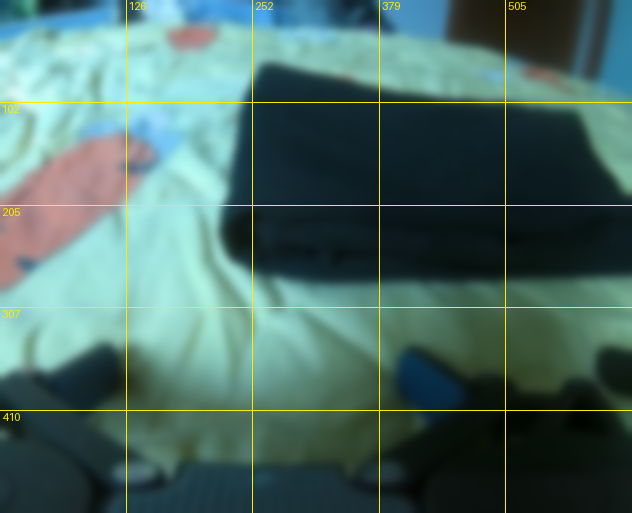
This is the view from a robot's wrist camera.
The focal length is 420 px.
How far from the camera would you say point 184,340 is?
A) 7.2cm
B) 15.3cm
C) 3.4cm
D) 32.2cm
B
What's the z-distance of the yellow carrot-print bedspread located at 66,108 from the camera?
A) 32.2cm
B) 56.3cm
A
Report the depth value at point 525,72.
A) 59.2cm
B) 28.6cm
A
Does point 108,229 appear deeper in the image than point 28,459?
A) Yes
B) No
A
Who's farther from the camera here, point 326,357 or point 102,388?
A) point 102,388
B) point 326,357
B
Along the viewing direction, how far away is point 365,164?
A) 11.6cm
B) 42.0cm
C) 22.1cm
C
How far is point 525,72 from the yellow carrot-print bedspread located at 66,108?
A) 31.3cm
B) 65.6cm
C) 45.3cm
B
